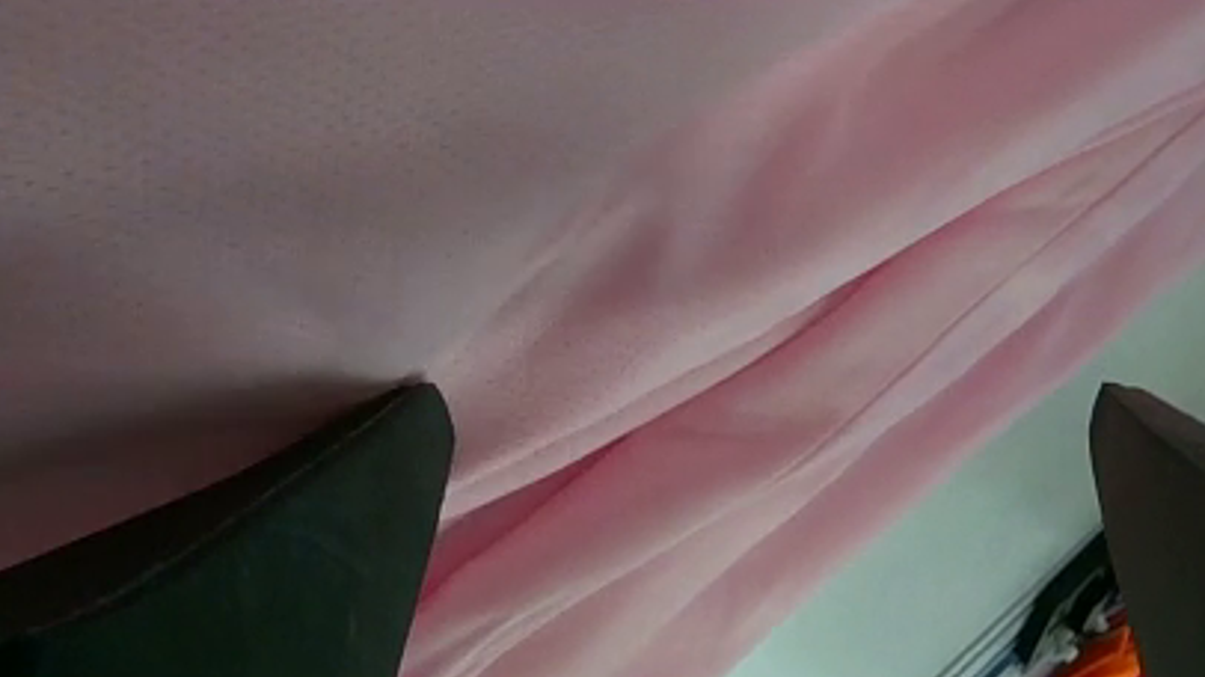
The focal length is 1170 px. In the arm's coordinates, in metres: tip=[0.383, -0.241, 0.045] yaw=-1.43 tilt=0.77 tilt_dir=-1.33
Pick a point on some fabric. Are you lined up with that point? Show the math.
Fabric: pixel (707, 40)
Spot straight below the gripper: (688, 334)
Error right in the picture: about 0.008 m
Error up in the picture: about 0.042 m
Picture right, in the arm's axes = (cos(yaw), sin(yaw)) = (cos(-1.43), sin(-1.43)) = (0.140, -0.990)
Picture up, in the arm's axes = (-sin(yaw), cos(yaw)) = (0.990, 0.140)
Move = error right * picture right + error up * picture up = 0.008 * (0.140, -0.990) + 0.042 * (0.990, 0.140) = (0.043, -0.002) m
Target = tip + move = (0.383, -0.241) + (0.043, -0.002) = (0.426, -0.243) m
Distance to move = sqrt(0.043^2 + (-0.002)^2) = 0.043 m
Lined up (within 0.02 m)? 0.043 >= 0.02, so no
